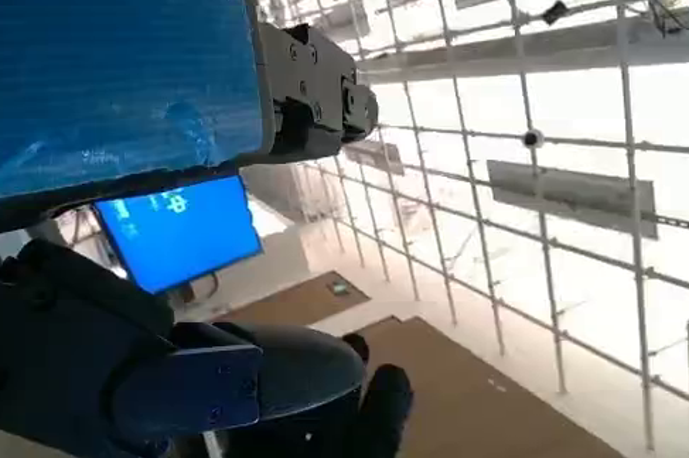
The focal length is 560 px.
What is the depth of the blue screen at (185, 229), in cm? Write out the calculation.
Physical span: about 34.1 cm
Edge pixels: (114, 251), (249, 210)
Span in the image = sqrt((249 - 114)^2 + (251 - 210)^2) = 141 px
Depth = focal length * physical span / span in the image = 560 * 34.1 / 141 = 135.4 cm
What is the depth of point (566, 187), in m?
2.859
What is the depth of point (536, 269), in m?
3.260
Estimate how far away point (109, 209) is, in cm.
125.6
